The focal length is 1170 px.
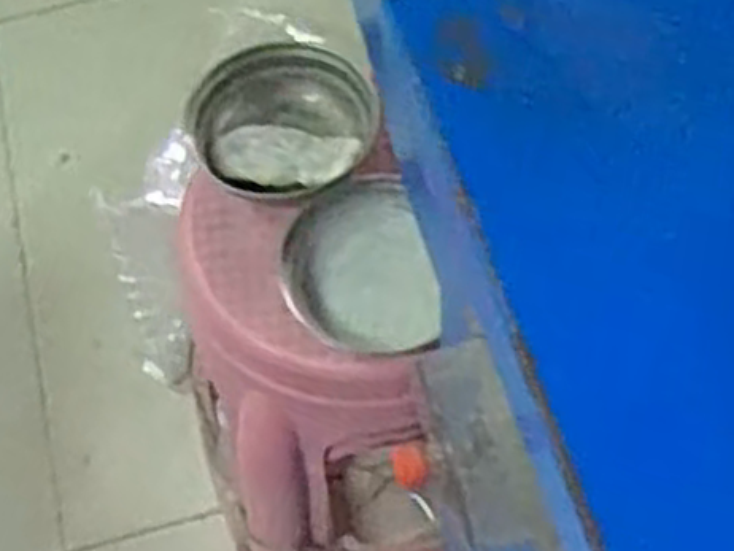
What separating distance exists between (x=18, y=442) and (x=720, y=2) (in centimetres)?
122.1

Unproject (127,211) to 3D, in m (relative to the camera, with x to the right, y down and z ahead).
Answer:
(-0.281, -0.075, 1.376)

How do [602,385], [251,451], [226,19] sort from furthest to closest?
[226,19] → [251,451] → [602,385]

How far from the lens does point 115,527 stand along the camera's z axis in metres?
1.390

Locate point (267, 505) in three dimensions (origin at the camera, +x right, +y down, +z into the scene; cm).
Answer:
(-8.9, 20.6, 105.5)

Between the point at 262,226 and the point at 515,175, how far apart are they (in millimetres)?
562

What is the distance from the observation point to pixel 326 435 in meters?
0.968

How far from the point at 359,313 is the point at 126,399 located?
0.649 m

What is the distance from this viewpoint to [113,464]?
1430 millimetres

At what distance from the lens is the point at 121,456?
142.4 cm

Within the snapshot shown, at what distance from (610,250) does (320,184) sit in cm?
53.6

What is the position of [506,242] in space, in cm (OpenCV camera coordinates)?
(4.8, -1.2, 40.7)

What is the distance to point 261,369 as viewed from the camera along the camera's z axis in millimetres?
905

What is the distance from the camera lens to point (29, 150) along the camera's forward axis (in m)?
1.815

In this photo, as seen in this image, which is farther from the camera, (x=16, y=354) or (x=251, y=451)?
(x=16, y=354)

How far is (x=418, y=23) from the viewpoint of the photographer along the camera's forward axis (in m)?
0.460

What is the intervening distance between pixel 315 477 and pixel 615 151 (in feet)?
2.072

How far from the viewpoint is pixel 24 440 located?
1486 millimetres

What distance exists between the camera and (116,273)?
1.441m

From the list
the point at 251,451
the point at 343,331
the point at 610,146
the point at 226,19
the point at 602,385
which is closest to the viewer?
the point at 602,385

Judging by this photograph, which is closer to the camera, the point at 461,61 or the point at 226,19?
the point at 461,61

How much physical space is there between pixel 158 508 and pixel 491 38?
3.449ft

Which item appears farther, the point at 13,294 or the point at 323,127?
the point at 13,294
